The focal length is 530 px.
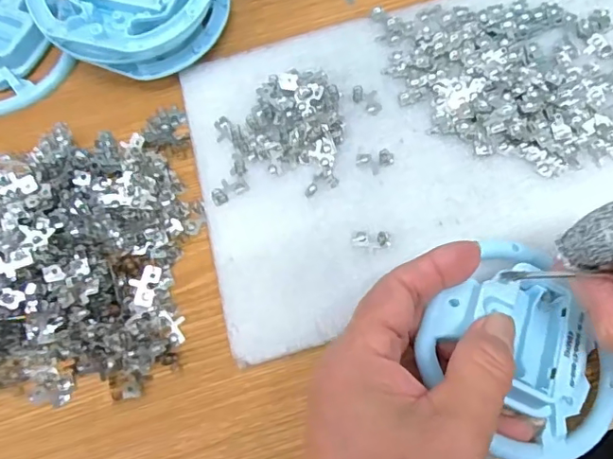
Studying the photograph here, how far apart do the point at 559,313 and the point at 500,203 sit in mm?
71

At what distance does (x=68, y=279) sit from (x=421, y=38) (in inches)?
9.61

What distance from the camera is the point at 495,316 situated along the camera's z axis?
0.714ft

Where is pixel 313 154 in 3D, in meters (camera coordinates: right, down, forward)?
(0.005, -0.043, 0.307)

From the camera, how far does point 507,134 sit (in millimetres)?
293

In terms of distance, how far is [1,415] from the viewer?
11.72 inches

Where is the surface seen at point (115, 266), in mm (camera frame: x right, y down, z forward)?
(-101, 20, 301)

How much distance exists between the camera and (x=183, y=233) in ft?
1.02

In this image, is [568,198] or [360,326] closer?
[360,326]

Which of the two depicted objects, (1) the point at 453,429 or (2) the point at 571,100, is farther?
(2) the point at 571,100

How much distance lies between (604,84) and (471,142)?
8.8 centimetres

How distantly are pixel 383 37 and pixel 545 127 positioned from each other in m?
0.11

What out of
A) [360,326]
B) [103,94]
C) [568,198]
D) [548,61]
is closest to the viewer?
[360,326]

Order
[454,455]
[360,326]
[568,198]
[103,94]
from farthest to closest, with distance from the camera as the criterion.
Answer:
1. [103,94]
2. [568,198]
3. [360,326]
4. [454,455]

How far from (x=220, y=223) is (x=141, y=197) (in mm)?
51

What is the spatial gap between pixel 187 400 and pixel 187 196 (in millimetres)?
114

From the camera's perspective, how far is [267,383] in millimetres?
281

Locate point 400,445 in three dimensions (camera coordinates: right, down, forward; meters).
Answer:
(0.032, 0.073, 0.179)

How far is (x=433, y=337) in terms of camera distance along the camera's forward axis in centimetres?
23.4

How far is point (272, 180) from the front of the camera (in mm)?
307

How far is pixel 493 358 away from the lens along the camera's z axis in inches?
7.60

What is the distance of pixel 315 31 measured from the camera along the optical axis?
0.34 meters
